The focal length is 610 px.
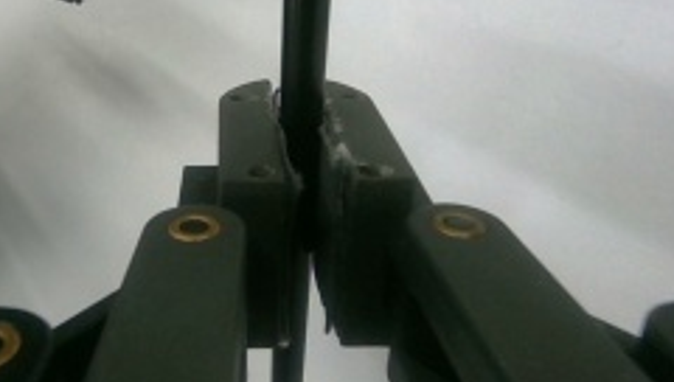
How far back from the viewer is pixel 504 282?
0.224 ft

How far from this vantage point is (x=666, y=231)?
0.438ft

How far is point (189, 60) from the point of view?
0.225m

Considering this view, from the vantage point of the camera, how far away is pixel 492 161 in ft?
0.510

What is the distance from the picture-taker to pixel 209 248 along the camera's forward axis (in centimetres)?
7.0

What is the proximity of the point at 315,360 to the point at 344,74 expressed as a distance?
0.083 m

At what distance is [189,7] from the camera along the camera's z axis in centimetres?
23.5

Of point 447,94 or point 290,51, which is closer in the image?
point 290,51

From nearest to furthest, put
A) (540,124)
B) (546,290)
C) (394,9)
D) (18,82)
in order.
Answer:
(546,290) < (540,124) < (394,9) < (18,82)

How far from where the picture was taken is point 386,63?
0.588 feet

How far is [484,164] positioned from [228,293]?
0.346 ft

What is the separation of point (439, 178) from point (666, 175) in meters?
0.048

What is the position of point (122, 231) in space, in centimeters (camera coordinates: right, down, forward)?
(-7.8, 1.5, 21.4)

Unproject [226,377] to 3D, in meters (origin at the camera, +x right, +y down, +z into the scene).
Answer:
(-0.010, 0.016, 0.052)

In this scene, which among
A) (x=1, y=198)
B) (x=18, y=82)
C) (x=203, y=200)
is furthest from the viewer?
(x=18, y=82)

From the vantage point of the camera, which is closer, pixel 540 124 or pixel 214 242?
pixel 214 242

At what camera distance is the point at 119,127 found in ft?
0.768

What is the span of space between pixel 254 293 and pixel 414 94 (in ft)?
0.330

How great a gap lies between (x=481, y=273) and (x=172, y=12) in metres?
0.206

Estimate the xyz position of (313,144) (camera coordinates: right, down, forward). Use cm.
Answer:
(-0.4, -0.8, 10.0)

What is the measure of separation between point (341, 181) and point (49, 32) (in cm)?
26.5

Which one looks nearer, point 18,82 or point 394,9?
point 394,9

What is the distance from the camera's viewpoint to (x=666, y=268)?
0.132m
